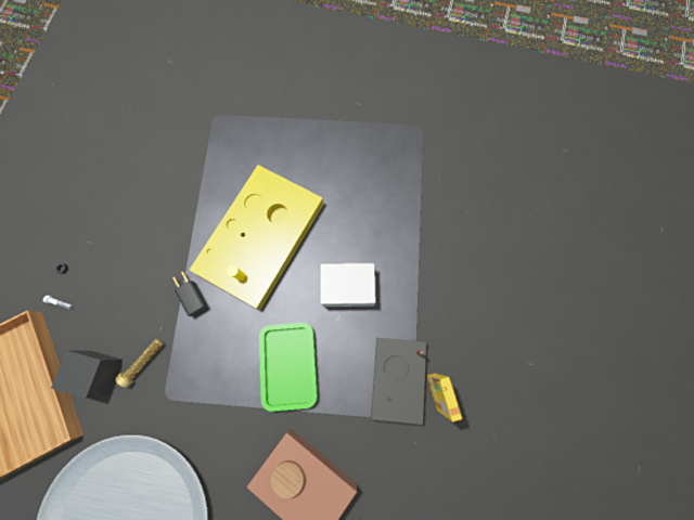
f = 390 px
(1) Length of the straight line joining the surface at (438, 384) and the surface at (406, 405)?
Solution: ~2.5 inches
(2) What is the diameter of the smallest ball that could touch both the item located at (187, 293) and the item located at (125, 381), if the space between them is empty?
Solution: ~1.9 inches
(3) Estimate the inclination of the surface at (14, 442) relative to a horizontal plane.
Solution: ~0 degrees
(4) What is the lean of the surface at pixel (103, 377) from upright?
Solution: ~0 degrees
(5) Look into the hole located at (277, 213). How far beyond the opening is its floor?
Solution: ~0.7 inches
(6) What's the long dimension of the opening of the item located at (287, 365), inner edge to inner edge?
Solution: ~3.6 inches
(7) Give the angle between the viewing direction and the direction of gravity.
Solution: ~14 degrees
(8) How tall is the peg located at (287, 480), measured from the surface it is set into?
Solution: ~0.4 inches
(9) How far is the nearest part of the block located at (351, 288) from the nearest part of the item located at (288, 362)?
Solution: ~1.2 inches
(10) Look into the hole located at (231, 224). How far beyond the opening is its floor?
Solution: ~0.2 inches
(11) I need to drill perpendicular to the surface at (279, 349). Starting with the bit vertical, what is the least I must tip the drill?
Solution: ~0 degrees
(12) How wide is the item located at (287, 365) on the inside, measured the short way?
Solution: ~2.2 inches
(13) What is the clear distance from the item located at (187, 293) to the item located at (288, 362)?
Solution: ~3.1 inches
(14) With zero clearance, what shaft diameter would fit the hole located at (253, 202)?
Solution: ~1.0 inches
